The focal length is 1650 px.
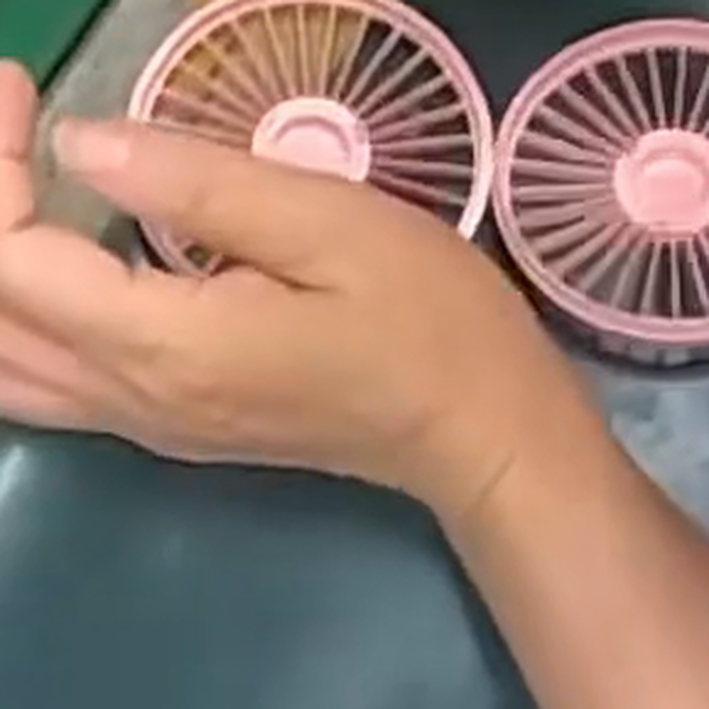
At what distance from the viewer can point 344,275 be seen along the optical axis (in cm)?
33.8

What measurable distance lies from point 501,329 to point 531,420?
0.020 m

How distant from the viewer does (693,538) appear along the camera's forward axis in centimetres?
33.9

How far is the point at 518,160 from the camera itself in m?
0.420

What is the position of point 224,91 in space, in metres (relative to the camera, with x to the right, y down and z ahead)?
(-0.033, -0.067, 0.423)

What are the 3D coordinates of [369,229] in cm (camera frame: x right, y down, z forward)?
(0.3, -2.6, 34.1)

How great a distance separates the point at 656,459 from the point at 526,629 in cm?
10.6

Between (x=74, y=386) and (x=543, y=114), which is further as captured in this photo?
(x=543, y=114)

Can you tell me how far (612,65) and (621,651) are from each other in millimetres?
165

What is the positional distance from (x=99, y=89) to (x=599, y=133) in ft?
0.422

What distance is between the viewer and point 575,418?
33.9cm

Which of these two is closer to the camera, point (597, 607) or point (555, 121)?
point (597, 607)

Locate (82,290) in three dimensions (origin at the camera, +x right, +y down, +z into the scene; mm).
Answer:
(-53, -13, 332)

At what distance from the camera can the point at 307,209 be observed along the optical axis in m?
0.341

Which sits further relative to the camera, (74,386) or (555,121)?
(555,121)

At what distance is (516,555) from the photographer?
1.144 feet

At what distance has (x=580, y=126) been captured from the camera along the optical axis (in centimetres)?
42.3

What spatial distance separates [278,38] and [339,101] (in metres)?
0.023

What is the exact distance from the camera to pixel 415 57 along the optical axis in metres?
0.424

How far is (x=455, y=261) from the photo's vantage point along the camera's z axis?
0.341 m
